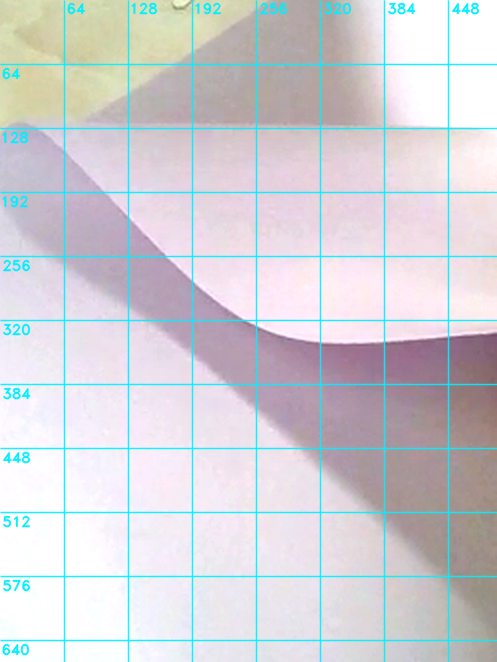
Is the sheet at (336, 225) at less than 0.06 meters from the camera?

No.

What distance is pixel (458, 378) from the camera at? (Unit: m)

0.093

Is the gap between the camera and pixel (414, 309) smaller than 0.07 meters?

No.

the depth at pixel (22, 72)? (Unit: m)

0.135

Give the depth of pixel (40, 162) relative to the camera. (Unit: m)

0.122

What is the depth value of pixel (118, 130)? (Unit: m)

0.124

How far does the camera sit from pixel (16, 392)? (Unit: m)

0.099

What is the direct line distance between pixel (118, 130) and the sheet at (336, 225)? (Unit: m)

0.041

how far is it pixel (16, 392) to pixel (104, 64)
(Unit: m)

0.064

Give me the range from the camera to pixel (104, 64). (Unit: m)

0.134

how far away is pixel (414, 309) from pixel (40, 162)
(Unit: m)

0.063

